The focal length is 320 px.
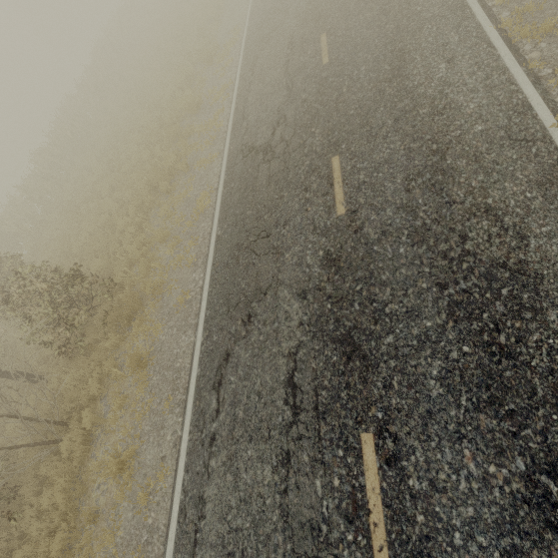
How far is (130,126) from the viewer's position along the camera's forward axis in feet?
56.9

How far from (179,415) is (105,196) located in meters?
11.4

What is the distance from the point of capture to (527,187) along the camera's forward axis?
5.10 meters

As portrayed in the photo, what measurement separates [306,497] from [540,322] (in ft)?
13.0

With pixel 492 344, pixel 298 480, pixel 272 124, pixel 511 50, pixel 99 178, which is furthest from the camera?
pixel 99 178

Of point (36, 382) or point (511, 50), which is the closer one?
point (511, 50)

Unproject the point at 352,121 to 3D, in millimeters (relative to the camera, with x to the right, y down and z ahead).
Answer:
(1776, -3802, 7771)

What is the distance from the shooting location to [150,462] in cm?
658

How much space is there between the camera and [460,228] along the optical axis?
17.3 ft

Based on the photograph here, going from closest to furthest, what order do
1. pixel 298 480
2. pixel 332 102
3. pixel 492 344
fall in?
pixel 492 344 → pixel 298 480 → pixel 332 102

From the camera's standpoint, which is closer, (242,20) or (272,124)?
(272,124)

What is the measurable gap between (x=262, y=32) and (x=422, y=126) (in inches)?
407

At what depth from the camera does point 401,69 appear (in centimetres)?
777

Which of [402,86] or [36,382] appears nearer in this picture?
[402,86]

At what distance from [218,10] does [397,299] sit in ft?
71.1

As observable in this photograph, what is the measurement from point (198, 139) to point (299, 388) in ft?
34.9

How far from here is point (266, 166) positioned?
8808 mm

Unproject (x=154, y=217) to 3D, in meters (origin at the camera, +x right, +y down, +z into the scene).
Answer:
(-4.47, -2.21, 11.35)

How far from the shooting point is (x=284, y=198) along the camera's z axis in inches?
306

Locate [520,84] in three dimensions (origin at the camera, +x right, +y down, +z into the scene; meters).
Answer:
(4.48, -3.61, 6.05)

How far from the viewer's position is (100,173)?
50.5 ft

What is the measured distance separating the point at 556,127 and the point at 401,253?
10.2 feet

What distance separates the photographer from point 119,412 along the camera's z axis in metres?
7.73
